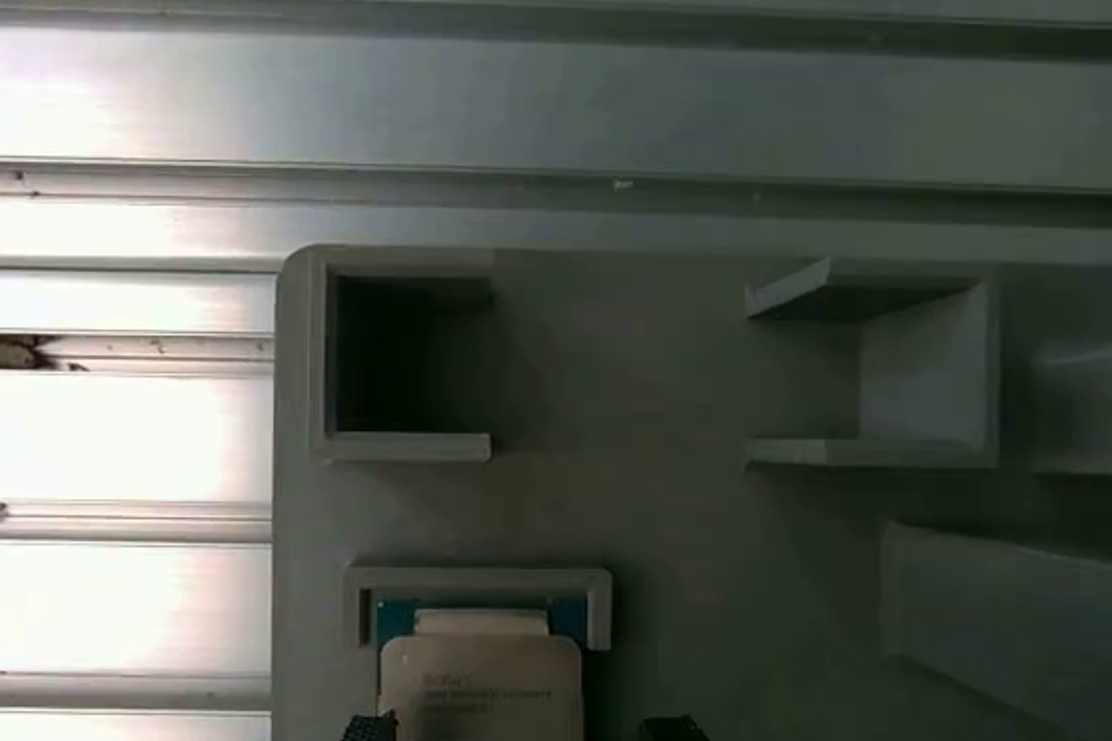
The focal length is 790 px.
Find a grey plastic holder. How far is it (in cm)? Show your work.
Location: (927, 320)
Edges: (873, 264), (873, 466)
Size in pixels = 466 - 264 = 202 px
True size ~ 3.7 cm
Depth = focal length * true size / size in pixels = 790 * 3.7 / 202 = 14.5 cm
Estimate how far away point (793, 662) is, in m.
0.184
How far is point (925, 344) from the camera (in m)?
0.158
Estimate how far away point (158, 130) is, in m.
0.183
